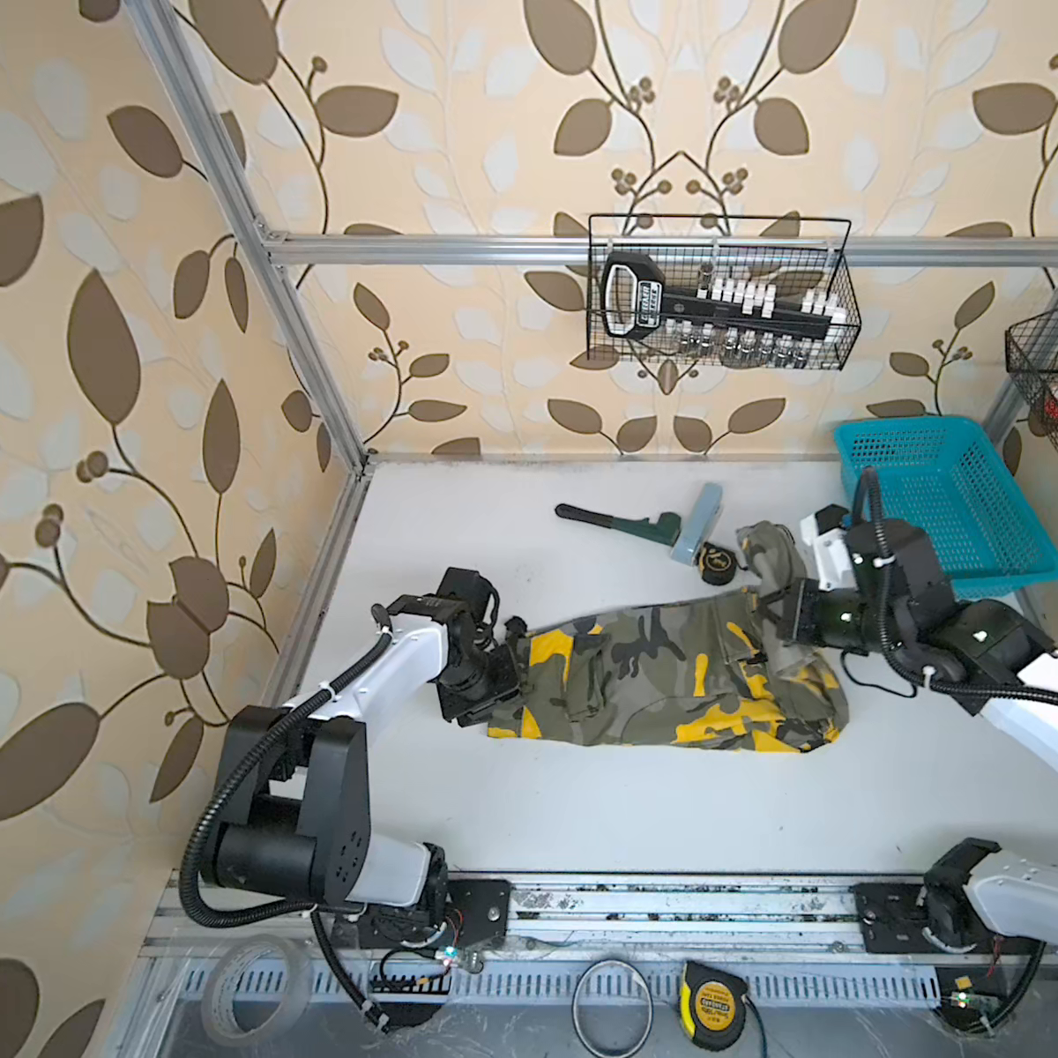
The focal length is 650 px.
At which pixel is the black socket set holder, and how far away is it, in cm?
(636, 301), 86.6 cm
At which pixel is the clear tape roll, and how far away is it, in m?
(256, 991), 0.714 m
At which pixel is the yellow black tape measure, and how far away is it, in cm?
(710, 1005), 67.7 cm
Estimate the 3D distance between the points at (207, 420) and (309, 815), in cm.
62.5
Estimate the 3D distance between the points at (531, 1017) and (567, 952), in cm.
6.8
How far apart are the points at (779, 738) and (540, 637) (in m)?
0.363
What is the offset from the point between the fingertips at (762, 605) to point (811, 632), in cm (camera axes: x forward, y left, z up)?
-9.8, -2.9, -1.5
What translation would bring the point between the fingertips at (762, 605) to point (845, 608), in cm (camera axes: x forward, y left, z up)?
-12.7, -5.3, 1.2
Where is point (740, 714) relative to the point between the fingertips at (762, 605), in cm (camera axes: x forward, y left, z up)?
12.8, 0.3, -16.3
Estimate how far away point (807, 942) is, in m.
0.743
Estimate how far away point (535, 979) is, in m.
0.722
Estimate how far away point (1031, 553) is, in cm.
98.9
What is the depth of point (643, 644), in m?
0.941
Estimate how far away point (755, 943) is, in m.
0.748
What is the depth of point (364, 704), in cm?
49.8
